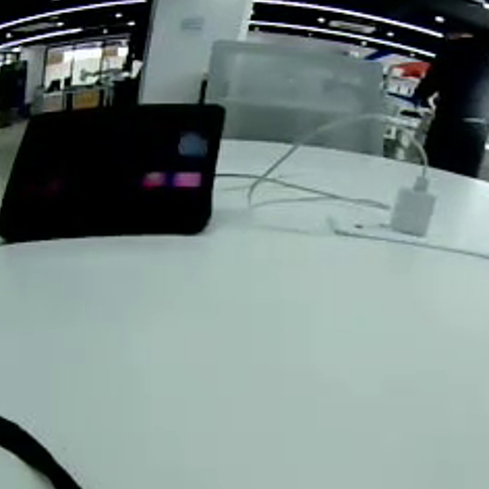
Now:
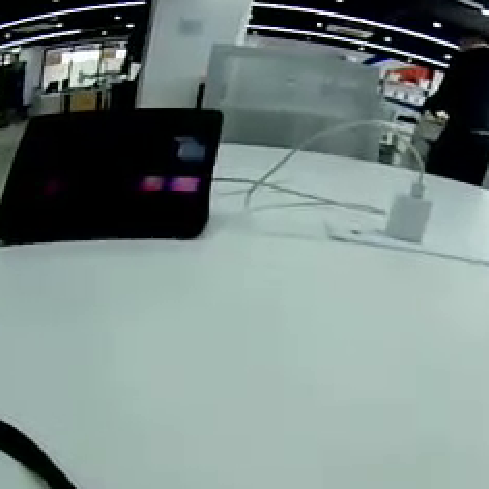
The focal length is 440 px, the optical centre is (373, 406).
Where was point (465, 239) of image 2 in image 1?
[470, 233]
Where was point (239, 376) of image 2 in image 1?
[242, 371]
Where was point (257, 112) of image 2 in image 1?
[260, 108]
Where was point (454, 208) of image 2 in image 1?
[459, 202]
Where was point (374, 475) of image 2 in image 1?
[378, 471]
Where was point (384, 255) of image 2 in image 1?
[389, 250]
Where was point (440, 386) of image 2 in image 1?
[445, 381]
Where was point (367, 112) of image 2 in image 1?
[371, 107]
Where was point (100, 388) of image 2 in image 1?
[103, 385]
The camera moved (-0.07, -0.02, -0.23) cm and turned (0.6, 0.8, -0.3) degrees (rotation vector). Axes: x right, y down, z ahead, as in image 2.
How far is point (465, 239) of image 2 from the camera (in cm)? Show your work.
Same point in image 1: (470, 233)
Lens distortion: too large to triangulate
Depth by eye ≈ 58.2 cm
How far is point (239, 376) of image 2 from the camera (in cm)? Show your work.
Same point in image 1: (242, 371)
Lens distortion: small
Corrected for the turn = (242, 371) rotated by (-0.6, -0.8, 0.3) degrees = (236, 375)
Parallax in x = 236 - 239 = -3 px, too small to triangulate
Depth by eye ≈ 24.3 cm
